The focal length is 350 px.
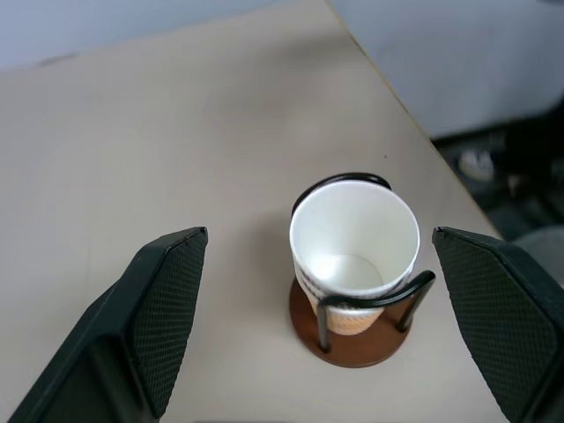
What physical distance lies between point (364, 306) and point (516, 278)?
0.451ft

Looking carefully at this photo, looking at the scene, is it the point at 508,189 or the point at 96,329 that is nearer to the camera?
the point at 96,329

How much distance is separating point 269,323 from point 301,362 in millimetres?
42

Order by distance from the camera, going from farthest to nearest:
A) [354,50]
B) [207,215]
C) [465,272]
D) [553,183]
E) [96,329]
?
[553,183] > [354,50] > [207,215] > [465,272] > [96,329]

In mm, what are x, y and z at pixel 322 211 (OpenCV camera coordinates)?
(28, -1, 245)

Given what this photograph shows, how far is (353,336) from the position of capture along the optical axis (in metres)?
0.29

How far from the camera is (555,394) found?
0.198 feet

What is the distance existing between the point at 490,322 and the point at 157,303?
7.2cm

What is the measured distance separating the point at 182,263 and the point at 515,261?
74 mm

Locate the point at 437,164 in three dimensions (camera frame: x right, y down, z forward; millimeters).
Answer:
(167, -52, 371)

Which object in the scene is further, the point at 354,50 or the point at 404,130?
the point at 354,50

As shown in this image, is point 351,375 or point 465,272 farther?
point 351,375

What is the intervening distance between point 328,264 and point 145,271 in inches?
8.42

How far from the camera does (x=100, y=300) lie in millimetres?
66

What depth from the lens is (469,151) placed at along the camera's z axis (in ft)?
3.68

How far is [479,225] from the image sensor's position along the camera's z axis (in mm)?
329

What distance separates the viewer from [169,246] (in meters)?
0.08

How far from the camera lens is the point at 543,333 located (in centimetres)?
6.1

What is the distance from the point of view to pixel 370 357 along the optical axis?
27.6 cm

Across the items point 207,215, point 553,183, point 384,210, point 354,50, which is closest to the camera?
point 384,210

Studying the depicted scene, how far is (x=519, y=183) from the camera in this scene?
104.2cm

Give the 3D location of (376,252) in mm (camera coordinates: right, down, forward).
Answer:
(71, 30, 260)

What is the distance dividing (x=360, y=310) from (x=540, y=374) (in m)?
0.15
